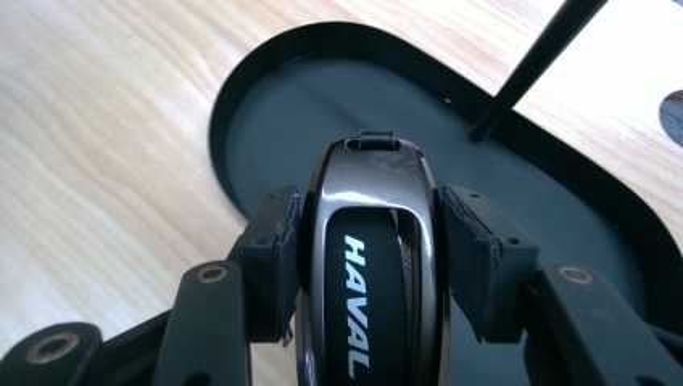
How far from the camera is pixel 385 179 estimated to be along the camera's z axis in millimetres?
97

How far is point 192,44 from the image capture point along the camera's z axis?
26.9cm

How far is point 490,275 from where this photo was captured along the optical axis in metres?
0.072

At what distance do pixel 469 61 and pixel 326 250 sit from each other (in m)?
0.227

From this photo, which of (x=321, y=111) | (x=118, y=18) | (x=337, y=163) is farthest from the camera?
(x=118, y=18)

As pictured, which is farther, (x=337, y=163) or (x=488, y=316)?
(x=337, y=163)

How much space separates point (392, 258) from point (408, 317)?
1.5 cm

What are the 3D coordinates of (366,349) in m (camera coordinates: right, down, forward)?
(0.006, 0.036, 0.081)

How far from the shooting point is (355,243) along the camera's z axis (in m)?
0.088

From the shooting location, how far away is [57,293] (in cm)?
22.1

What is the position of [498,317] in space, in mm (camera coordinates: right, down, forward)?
(34, 26, 74)

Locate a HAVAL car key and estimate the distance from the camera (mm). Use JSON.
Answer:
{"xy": [371, 266], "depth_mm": 86}

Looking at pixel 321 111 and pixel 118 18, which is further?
pixel 118 18

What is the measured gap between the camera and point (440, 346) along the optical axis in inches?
3.32

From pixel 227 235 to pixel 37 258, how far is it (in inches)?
4.97

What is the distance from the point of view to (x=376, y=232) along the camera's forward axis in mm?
89

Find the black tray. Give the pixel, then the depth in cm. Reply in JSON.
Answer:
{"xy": [264, 103], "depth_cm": 25.2}

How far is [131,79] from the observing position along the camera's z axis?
262 millimetres

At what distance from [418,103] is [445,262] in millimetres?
180
